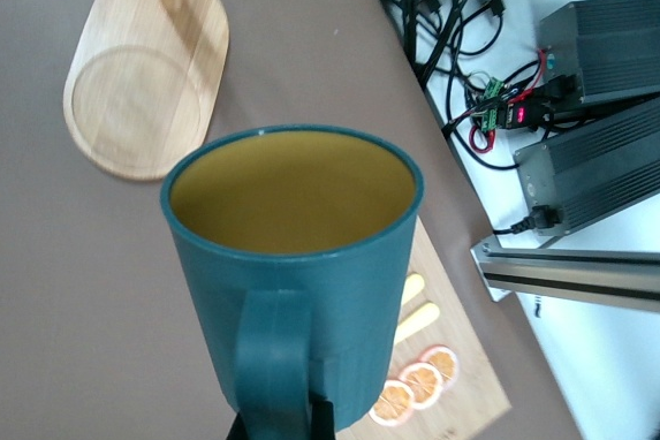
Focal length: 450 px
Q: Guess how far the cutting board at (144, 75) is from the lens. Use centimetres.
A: 44.1 centimetres
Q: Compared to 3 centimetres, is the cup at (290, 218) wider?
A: yes
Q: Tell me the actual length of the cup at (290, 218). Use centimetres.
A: 11.3 centimetres
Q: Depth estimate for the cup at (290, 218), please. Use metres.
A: 0.189 metres
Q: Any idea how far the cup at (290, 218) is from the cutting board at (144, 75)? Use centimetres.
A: 34.5 centimetres
